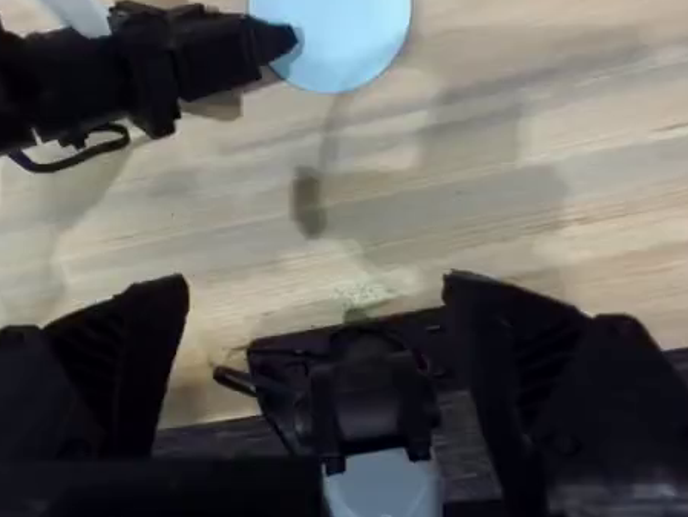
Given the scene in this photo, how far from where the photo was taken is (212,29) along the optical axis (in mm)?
314

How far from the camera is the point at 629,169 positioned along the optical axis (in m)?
0.426

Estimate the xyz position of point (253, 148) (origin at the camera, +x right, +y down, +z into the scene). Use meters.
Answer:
(-0.070, -0.085, 0.425)

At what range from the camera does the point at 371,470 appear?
30.6 cm

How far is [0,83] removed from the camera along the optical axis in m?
0.248

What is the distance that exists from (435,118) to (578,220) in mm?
134

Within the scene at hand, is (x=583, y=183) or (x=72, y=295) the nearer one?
(x=583, y=183)

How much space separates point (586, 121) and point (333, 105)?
0.184m

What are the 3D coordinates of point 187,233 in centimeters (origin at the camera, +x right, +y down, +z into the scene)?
(-12.6, -2.0, 44.4)

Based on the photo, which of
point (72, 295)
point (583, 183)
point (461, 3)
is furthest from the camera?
point (72, 295)

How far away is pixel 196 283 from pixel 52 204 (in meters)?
0.132

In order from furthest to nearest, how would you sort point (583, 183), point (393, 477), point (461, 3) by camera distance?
point (583, 183) > point (461, 3) > point (393, 477)

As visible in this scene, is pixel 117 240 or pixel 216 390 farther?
pixel 216 390

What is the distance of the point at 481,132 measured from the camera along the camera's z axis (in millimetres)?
420

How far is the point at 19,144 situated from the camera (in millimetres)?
286

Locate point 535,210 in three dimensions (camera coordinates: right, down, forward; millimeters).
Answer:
(145, -36, 435)

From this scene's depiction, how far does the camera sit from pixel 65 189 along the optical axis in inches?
17.15

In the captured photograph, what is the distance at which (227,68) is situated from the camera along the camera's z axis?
1.072ft

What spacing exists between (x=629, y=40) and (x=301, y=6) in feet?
0.759

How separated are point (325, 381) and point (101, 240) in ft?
0.769

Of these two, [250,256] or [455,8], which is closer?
[455,8]

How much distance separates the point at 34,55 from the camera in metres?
0.271

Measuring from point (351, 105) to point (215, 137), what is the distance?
4.20 inches
